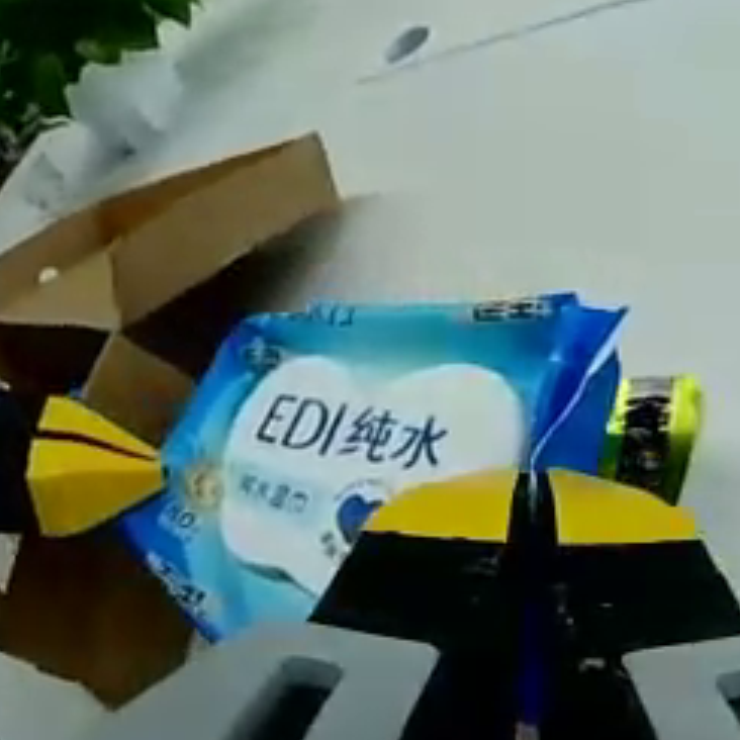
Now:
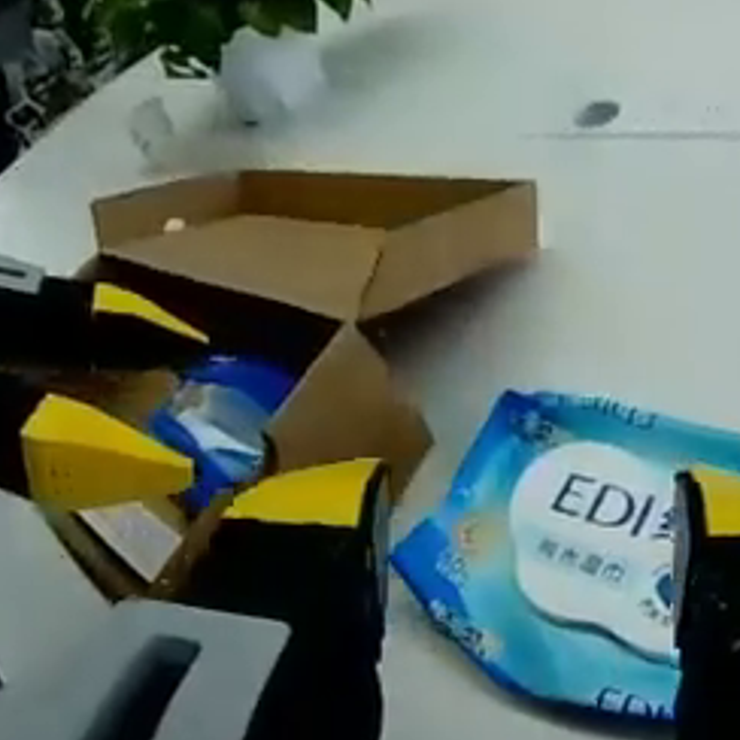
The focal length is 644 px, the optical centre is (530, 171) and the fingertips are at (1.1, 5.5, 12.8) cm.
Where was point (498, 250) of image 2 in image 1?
[289, 210]
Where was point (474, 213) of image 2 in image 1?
[238, 182]
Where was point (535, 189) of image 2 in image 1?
[318, 142]
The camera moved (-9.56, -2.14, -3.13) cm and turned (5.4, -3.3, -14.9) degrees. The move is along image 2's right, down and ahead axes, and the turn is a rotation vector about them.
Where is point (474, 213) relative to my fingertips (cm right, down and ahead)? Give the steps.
In image 1: (238, 182)
Lens distortion: too large to triangulate
Depth: about 32.0 cm
Right of the camera = (x - centre x) * depth / focal length = (474 - 530) * 32.0 / 644 = -2.8 cm
Down from the camera = (y - centre y) * depth / focal length = (213 - 171) * 32.0 / 644 = 2.1 cm
Offset = (right, down, depth) - fingertips = (-2.8, 2.1, 32.0) - (1.1, 5.5, 12.8) = (-3.9, -3.4, 19.2) cm
Between the fingers? no
